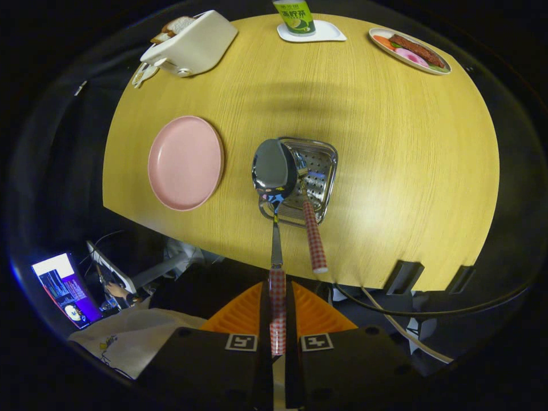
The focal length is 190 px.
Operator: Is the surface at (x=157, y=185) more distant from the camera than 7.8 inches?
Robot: Yep
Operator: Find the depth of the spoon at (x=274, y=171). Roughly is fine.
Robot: 6 inches
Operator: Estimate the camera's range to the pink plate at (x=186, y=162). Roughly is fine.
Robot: 13 inches
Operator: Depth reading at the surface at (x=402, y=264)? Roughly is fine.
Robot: 10 inches
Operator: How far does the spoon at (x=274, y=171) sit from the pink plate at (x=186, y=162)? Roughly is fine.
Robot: 11 inches
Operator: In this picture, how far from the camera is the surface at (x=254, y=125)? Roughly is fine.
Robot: 12 inches
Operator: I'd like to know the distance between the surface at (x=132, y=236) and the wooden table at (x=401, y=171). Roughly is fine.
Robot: 57 inches
